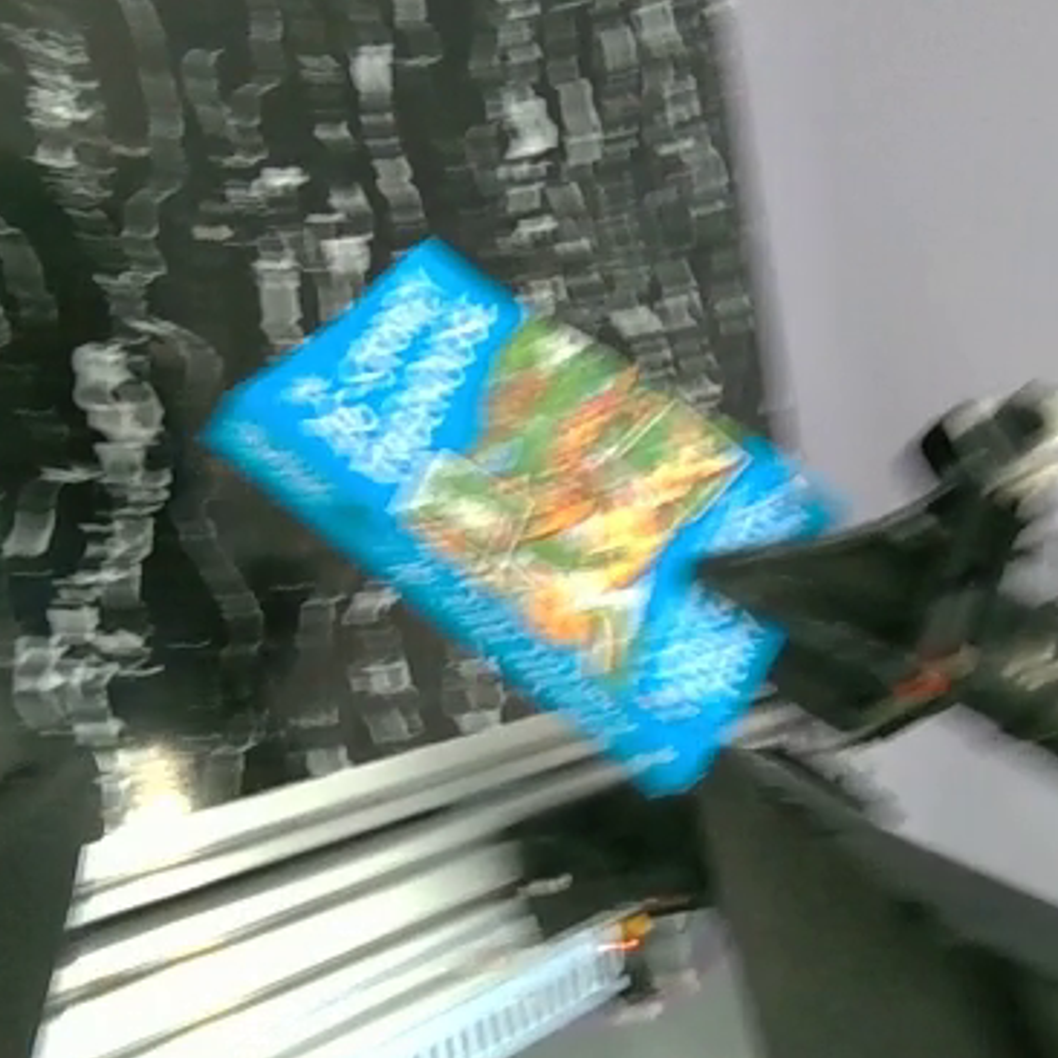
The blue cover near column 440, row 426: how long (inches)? 7.7 inches
